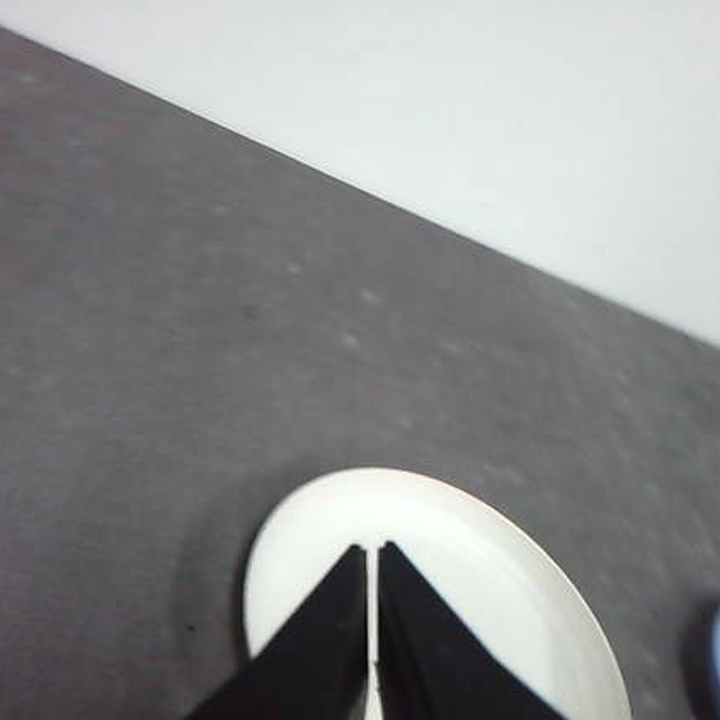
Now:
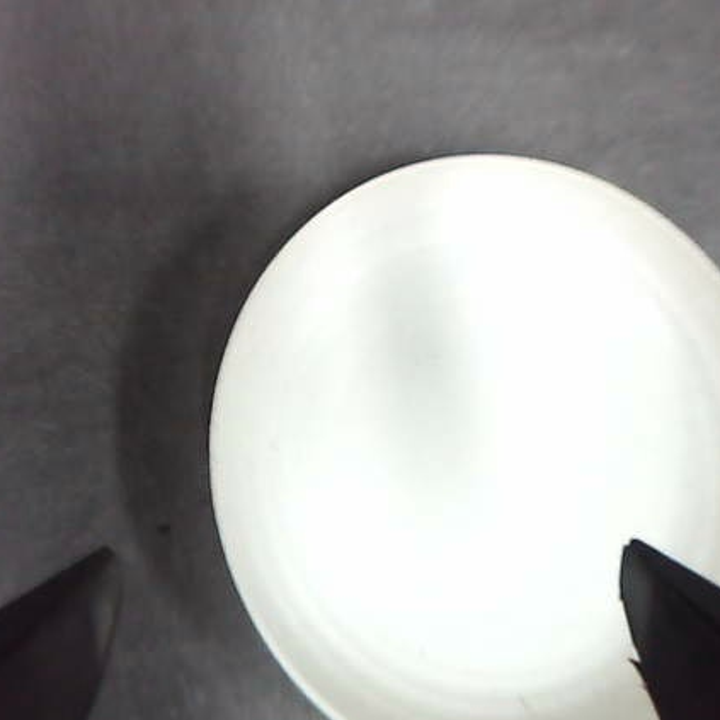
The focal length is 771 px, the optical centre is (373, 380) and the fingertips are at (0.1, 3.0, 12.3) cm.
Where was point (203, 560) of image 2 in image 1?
[210, 657]
